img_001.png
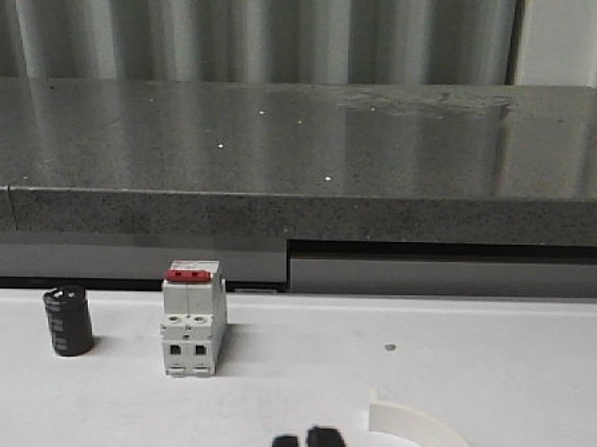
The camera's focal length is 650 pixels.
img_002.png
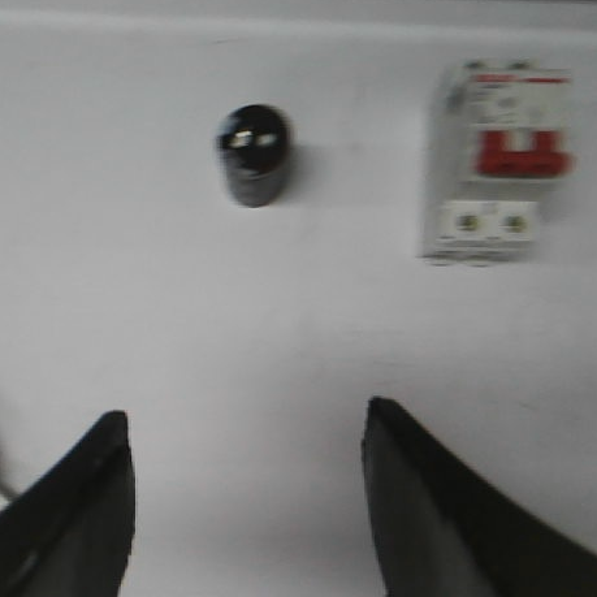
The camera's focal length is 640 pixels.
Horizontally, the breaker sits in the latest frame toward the right.
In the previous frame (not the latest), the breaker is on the left.
